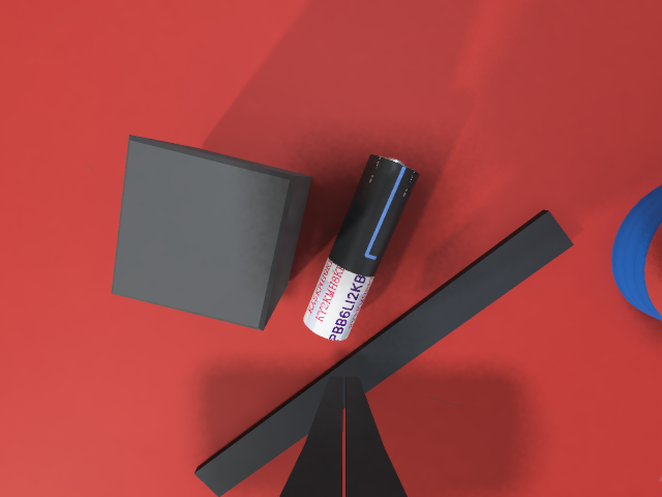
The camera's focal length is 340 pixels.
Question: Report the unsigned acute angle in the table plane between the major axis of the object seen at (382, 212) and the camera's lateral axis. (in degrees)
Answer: approx. 68°

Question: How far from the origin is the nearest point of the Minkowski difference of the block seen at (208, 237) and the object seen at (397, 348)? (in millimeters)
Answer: approx. 39 millimeters

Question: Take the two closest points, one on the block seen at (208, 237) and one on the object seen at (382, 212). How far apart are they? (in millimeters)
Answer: approx. 10 millimeters

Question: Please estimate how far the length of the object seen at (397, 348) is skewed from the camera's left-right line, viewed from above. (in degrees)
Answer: approx. 40°

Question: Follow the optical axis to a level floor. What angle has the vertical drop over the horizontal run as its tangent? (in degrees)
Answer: approx. 78°

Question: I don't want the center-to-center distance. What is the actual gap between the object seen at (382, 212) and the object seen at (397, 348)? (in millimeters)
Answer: approx. 11 millimeters

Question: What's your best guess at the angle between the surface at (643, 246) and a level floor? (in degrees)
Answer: approx. 89°

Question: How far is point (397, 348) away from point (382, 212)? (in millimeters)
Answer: approx. 58 millimeters

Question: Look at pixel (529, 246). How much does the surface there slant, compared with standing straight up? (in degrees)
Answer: approx. 90°

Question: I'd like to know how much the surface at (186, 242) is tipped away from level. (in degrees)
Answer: approx. 0°

